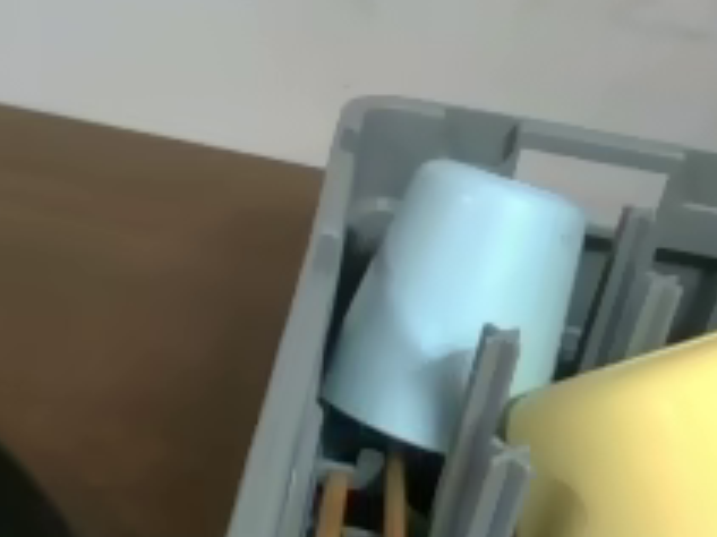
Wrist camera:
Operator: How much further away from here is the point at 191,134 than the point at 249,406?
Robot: Along the optical axis, the point at 191,134 is offset behind the point at 249,406 by 8.5 inches.
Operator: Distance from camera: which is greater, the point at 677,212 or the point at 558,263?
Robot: Given the point at 677,212 and the point at 558,263, the farther one from the lens is the point at 677,212.
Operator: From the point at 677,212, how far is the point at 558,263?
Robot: distance from the point at 677,212 to the point at 558,263 is roughly 5.0 inches
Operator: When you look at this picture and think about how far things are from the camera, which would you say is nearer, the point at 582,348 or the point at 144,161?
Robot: Measured from the camera, the closer of the point at 582,348 and the point at 144,161 is the point at 582,348.
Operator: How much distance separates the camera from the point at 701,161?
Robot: The camera is separated from the point at 701,161 by 17.7 inches.
